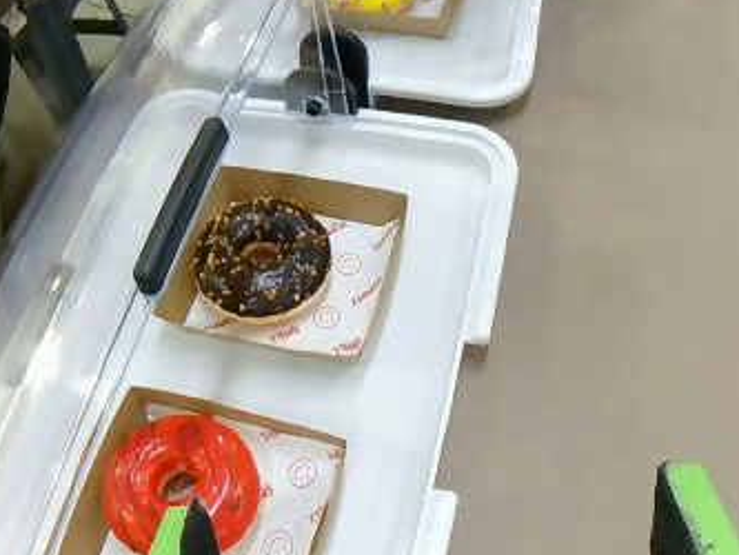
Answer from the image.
How do the dark sprinkled donut at [262, 260] and the red donut at [178, 456] compare, which is closer to the camera? Answer in a sentence.
Answer:
The dark sprinkled donut at [262, 260] and the red donut at [178, 456] differ in depth, and the closer of them is the red donut.
The dark sprinkled donut at [262, 260] less wide than 0.2 m? Yes or no?
Answer:
Yes.
